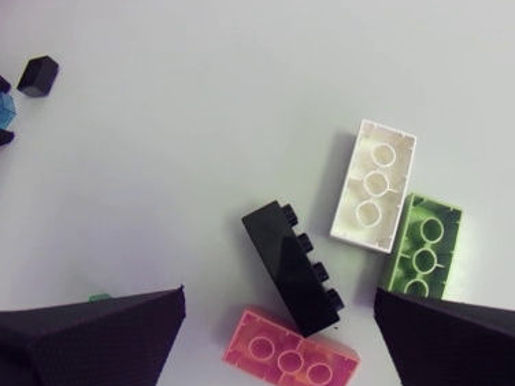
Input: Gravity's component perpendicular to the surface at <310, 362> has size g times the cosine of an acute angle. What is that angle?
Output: approximately 6 degrees
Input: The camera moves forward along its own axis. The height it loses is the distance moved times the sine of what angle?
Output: approximately 75 degrees
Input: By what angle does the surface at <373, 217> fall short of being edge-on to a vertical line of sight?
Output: approximately 85 degrees
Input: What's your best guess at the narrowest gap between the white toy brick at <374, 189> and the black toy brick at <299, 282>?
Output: approximately 1.1 centimetres
